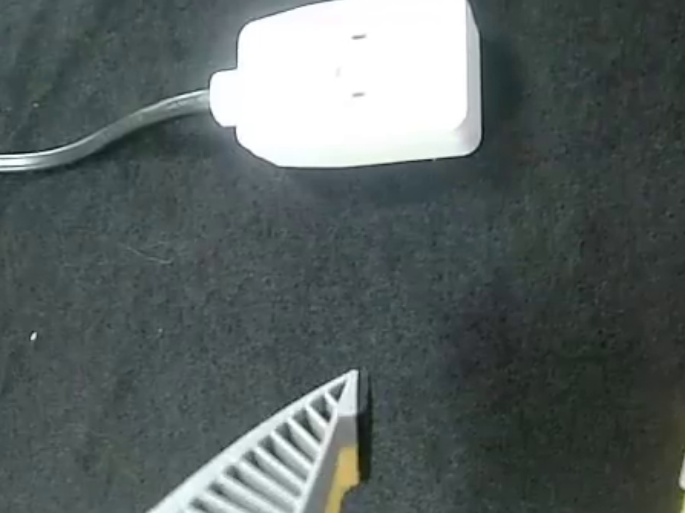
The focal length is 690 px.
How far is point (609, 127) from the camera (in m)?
0.12
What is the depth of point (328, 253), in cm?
13.7
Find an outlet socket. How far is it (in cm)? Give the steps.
Pixel: (356, 74)
Opposite edges: (211, 93), (478, 66)
Span in pixels = √((478 - 211)² + (93 - 66)²) = 268 px
True span ≈ 5.0 cm
Distance from the camera = focal length · true span / span in pixels = 690 · 5.0 / 268 = 12.9 cm
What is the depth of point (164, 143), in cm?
15.1
